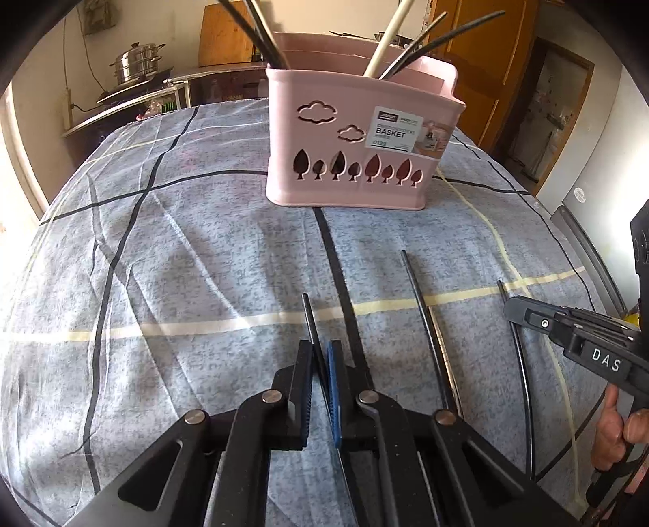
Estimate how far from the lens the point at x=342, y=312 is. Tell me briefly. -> Around 14.3 centimetres.
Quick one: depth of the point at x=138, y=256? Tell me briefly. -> Somewhere near 14.7 centimetres.
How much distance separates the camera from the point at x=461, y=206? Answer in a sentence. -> I'd estimate 22.7 centimetres.
